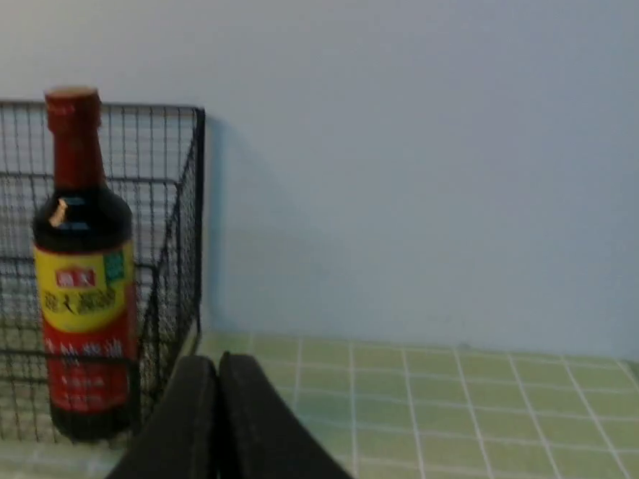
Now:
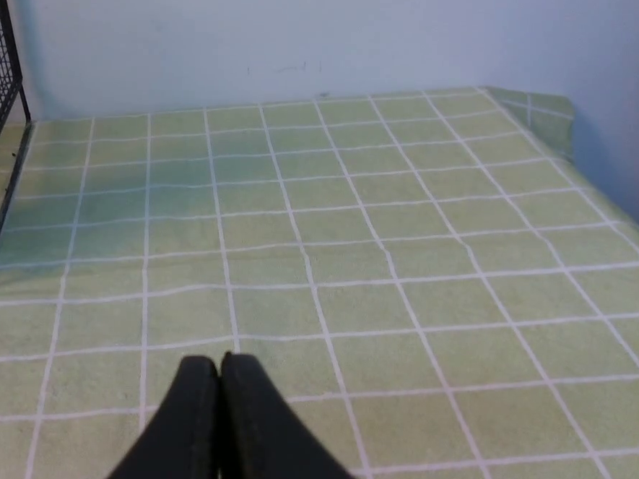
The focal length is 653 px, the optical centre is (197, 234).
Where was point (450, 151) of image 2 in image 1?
[583, 429]
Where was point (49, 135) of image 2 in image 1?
[214, 347]
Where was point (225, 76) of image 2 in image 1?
[372, 316]
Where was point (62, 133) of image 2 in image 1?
[225, 346]
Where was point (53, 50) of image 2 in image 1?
[228, 278]
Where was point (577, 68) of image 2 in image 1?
out of view
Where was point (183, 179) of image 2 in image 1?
[326, 414]
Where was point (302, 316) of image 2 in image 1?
out of view
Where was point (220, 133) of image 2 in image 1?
[363, 370]
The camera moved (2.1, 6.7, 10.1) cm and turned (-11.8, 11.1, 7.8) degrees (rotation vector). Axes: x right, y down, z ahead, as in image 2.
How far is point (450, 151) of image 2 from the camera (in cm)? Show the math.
Match in image 1: (583, 429)
Lens distortion: small
Corrected for the turn = (583, 429) rotated by (11.8, -11.1, -7.8) degrees = (431, 239)
Parallax in y = 239 − 151 = 88 px
Pixels from centre = 239 − 234 = 5 px
Depth = (focal length × move down − pixels from centre × move ahead) / parallax = (653 × 6.7 − 5 × 10.1) / 88 = (4375.1 − 50.5) / 88 = 4324.6 / 88 = 49.1 cm
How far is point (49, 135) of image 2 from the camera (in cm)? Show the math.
Match in image 1: (214, 347)
Lens distortion: small
Corrected for the turn = (214, 347) rotated by (11.8, -11.1, -7.8) degrees = (93, 217)
Parallax in y = 217 − 135 = 82 px
Pixels from centre = 217 − 234 = -17 px
Depth = (focal length × move down − pixels from centre × move ahead) / parallax = (653 × 6.7 − (-17) × 10.1) / 82 = (4375.1 − (-171.7)) / 82 = 4546.8 / 82 = 55.4 cm
